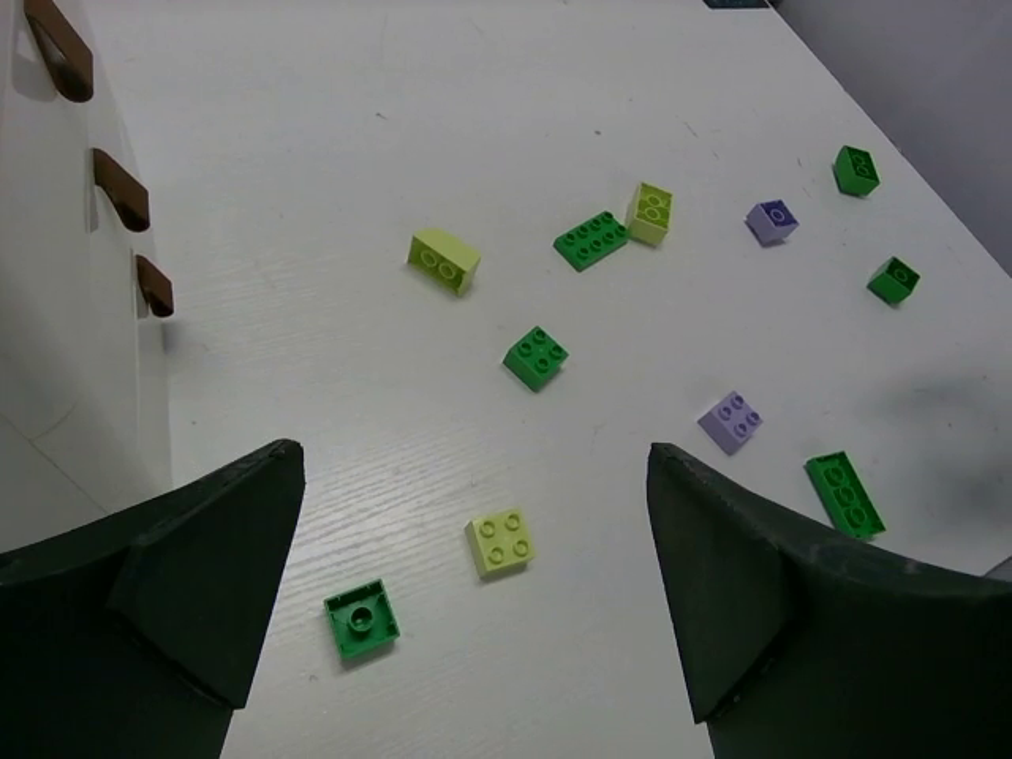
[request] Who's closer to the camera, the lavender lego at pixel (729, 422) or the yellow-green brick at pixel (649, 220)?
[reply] The lavender lego
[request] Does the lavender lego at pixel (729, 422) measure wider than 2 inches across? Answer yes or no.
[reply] No
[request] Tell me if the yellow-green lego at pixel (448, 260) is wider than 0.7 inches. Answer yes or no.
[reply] Yes
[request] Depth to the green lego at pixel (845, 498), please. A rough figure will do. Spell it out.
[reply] Eighteen inches
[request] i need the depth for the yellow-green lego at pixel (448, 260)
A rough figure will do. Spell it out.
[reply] Seventeen inches
